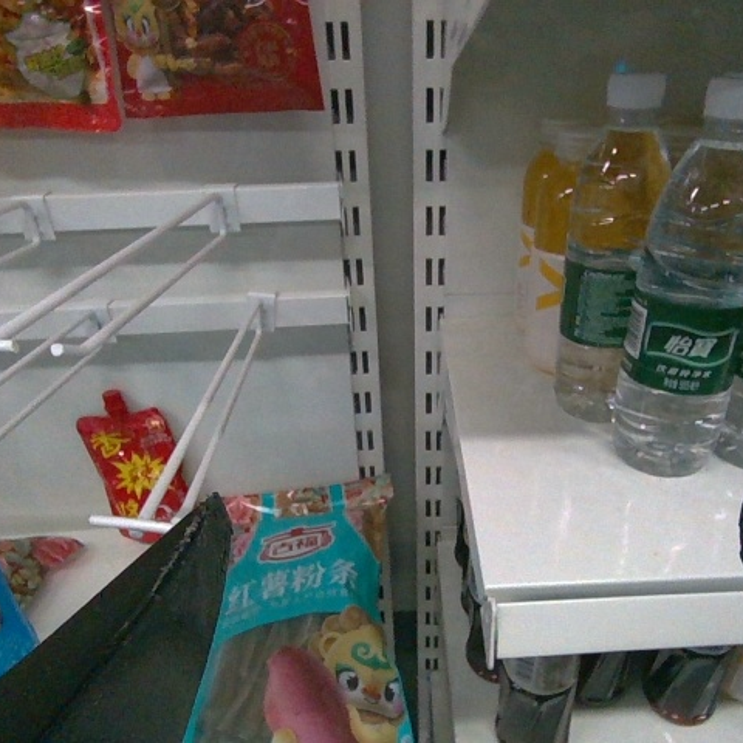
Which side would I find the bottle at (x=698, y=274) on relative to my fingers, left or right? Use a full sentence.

To grasp the bottle at (x=698, y=274), the jaws have to slide right.

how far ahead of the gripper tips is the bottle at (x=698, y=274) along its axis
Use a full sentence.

The approach-axis offset between the TCP and the bottle at (x=698, y=274) is 0.236 metres.

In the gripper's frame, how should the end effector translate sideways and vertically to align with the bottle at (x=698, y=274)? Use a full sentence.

It's 0.136 metres right and 0.045 metres down in the gripper's frame.

